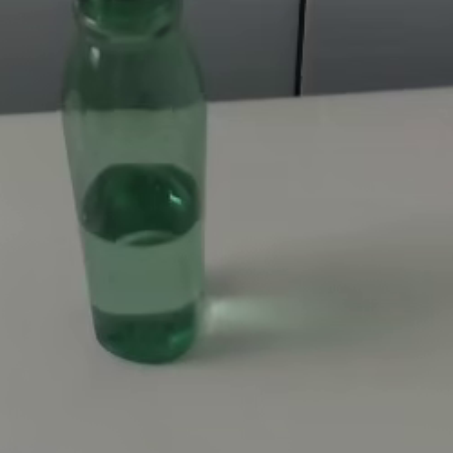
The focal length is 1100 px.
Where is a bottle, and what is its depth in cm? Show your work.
Location: (138, 162)
Edges: (67, 148), (205, 148)
Apparent size = 205 - 67 = 138 px
True size ~ 6.3 cm
Depth = focal length * true size / apparent size = 1100 * 6.3 / 138 = 50.2 cm
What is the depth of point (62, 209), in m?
0.687
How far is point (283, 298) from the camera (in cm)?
62.5
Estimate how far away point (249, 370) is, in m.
0.585
